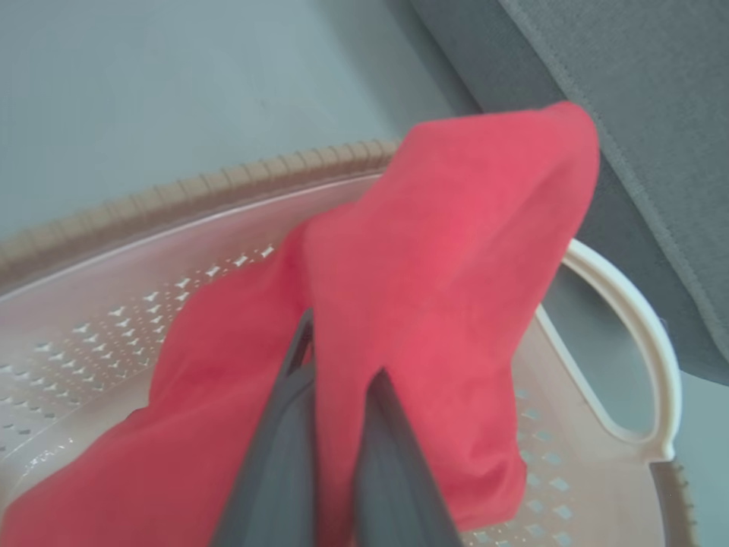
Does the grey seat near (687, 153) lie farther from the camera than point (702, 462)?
no
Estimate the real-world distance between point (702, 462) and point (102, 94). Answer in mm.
786 mm
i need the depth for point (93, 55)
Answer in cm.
28.2 cm
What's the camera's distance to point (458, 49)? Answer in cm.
34.0 cm
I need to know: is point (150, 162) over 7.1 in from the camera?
yes
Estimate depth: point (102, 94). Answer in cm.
27.7 cm
